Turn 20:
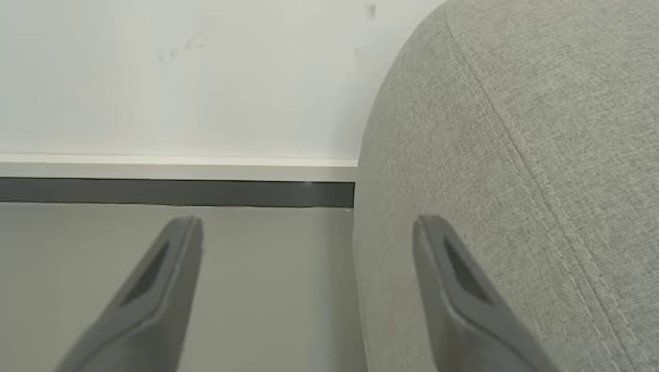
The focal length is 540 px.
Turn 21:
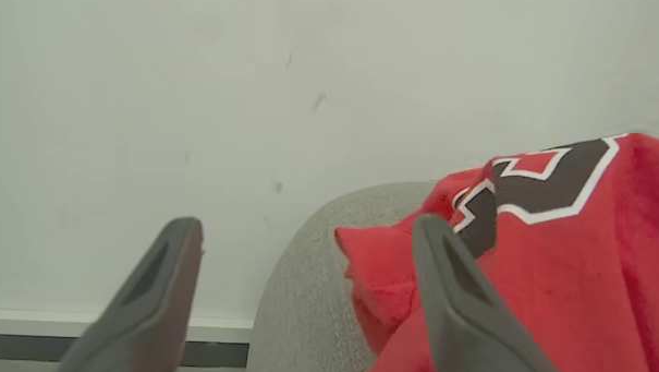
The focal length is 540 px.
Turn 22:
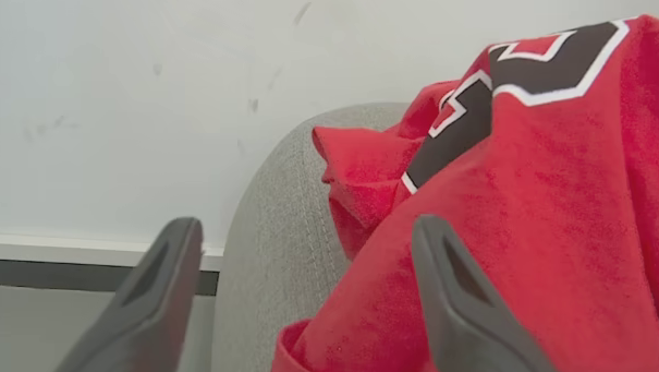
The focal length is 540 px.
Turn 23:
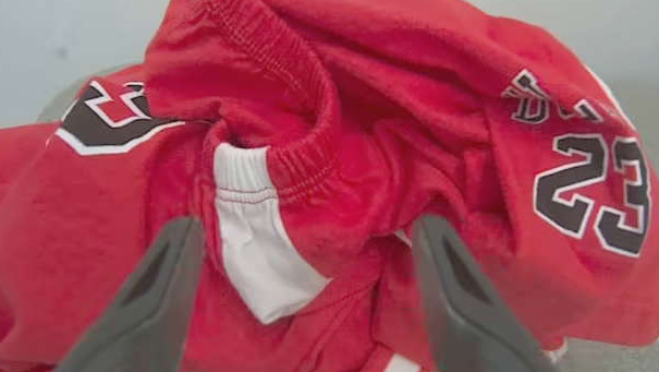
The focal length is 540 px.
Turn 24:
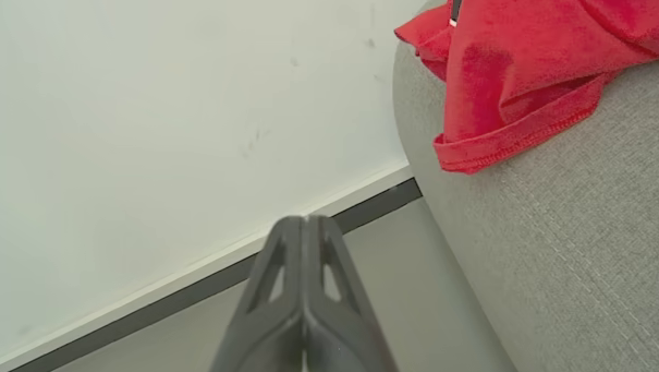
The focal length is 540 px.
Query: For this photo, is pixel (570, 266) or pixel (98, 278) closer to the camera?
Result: pixel (570, 266)
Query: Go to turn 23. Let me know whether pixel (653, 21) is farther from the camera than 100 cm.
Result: nope
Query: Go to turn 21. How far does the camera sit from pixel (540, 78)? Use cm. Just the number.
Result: 49.7
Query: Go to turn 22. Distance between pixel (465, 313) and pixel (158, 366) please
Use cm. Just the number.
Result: 5.0
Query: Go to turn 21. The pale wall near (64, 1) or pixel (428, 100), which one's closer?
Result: pale wall near (64, 1)
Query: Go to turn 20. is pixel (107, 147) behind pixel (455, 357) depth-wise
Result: yep
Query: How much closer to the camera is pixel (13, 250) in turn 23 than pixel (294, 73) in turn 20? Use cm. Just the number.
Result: 38.3
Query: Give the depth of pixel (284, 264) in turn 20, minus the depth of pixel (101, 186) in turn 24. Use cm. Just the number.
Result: -12.2
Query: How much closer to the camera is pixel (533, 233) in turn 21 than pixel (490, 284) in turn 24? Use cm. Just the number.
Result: 17.9
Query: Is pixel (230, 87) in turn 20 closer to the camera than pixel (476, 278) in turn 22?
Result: nope
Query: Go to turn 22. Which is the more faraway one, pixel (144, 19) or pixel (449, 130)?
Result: pixel (144, 19)
